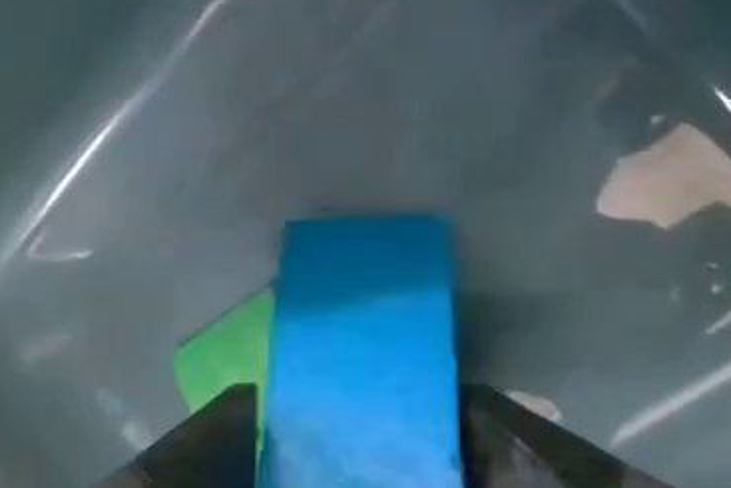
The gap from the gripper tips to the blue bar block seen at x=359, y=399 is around 0.013 m.
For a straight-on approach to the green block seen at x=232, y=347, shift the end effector 0.025 m to the left and 0.002 m up.
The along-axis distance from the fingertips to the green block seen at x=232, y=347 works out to 0.024 m.
